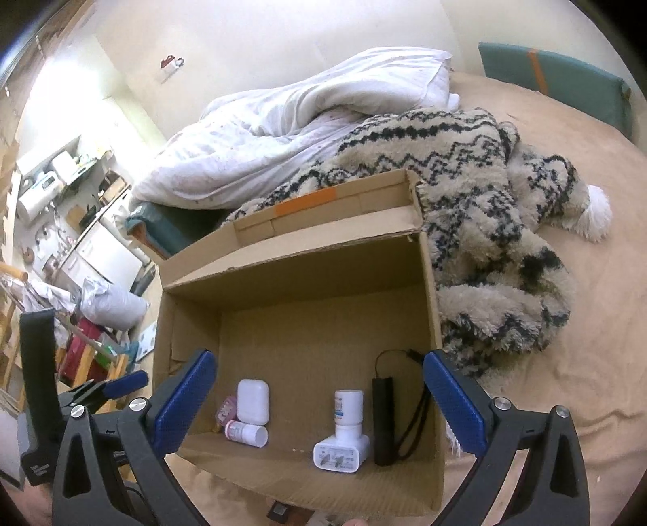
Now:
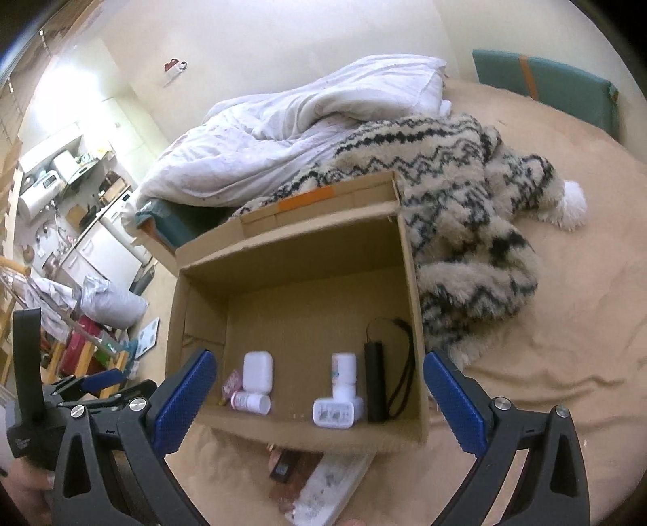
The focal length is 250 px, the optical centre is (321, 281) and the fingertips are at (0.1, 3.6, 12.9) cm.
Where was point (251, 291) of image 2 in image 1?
[246, 309]
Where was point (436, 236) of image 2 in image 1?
[458, 251]
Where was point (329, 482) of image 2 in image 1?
[330, 524]
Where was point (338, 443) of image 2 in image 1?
[340, 499]
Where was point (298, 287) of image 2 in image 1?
[298, 307]
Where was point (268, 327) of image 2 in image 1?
[264, 352]
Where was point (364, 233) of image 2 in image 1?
[376, 253]
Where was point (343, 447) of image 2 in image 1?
[346, 508]
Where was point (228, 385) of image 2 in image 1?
[222, 412]
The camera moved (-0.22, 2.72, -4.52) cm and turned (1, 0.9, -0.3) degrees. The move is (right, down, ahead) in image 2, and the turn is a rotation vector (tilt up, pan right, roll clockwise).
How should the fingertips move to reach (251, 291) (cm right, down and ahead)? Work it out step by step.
Match in image 1: (246, 309)
Lens distortion: small
Without the rotation = (246, 309) rotated by (-1, -0.9, 0.3) degrees = (241, 313)
Disparity in y = 313 − 291 = 22 px
Pixels from centre = 313 − 281 = 32 px
Depth = (focal length × move down − pixels from centre × move ahead) ÷ disparity = (250 × 2.72 − 32 × (-4.52)) ÷ 22 = (680 − (-144.64)) ÷ 22 = 824.64 ÷ 22 = 37.5 cm
Right of the camera ≈ -10.9 cm
Down from the camera ≈ 1.6 cm
From the fingertips = (right, down, depth) − fingertips = (-10.9, 1.6, 37.5) − (0.1, 3.6, 12.9) = (-11.0, -2.0, 24.6) cm
Would closing now pinch that exact spot? no
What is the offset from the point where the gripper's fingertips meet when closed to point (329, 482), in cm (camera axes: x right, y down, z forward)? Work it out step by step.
Match in image 1: (330, 524)
Lens distortion: too large to triangulate
Estimated depth ≈ 18.4 cm
Right of the camera ≈ 0.7 cm
Down from the camera ≈ 19.6 cm
From the fingertips = (right, down, depth) − fingertips = (0.7, 19.6, 18.4) − (0.1, 3.6, 12.9) = (0.6, 16.0, 5.5) cm
Would closing now pinch that exact spot? no
